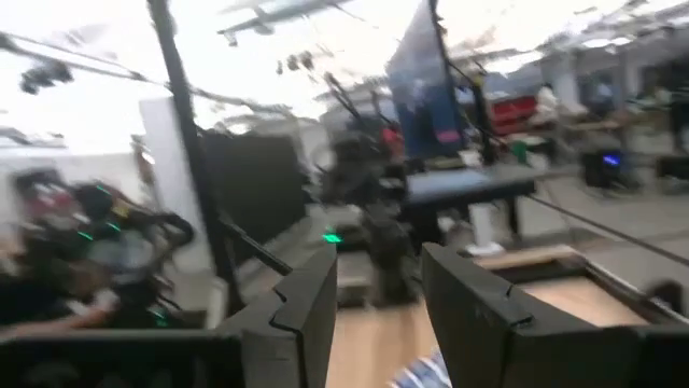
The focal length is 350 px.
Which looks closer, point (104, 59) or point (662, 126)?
point (104, 59)

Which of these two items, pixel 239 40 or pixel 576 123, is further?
pixel 576 123

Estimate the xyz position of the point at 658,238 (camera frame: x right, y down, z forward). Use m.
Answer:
(2.513, 0.342, 2.784)

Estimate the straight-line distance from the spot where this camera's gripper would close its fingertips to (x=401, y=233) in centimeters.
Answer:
60.6

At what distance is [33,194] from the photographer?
373.1 centimetres

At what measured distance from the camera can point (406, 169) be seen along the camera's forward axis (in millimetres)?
534

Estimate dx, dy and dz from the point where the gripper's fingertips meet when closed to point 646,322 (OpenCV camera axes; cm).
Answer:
(41.5, 16.1, 38.1)

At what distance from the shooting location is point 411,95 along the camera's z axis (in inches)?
47.79

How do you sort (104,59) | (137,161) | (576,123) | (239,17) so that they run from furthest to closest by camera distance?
(576,123), (137,161), (239,17), (104,59)

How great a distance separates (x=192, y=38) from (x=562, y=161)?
5359mm

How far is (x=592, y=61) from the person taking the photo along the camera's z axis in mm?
4758

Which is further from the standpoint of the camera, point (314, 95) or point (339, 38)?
point (314, 95)

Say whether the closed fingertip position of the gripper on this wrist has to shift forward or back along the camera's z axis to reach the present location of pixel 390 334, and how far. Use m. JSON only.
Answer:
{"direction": "forward", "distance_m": 0.498}

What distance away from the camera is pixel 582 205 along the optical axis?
404.4 cm

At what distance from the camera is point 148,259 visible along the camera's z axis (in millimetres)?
803

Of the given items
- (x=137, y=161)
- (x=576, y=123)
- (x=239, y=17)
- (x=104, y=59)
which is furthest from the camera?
(x=576, y=123)

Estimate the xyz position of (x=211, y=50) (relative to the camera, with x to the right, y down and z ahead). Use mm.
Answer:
(-1508, -1640, 3912)

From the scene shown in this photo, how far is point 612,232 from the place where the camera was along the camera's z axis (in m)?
3.087

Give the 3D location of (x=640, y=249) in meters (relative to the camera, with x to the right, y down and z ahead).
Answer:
(2.265, 0.410, 2.665)

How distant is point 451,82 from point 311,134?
13.379ft

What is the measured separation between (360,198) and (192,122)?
417 mm

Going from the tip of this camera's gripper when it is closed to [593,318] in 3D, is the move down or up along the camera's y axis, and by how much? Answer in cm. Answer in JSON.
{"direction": "down", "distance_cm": 16.7}

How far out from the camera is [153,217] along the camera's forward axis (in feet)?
2.725

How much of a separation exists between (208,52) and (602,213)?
4.598 metres

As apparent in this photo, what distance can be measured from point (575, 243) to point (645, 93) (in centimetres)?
281.0

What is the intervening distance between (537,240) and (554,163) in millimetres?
2782

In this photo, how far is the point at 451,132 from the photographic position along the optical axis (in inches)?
36.64
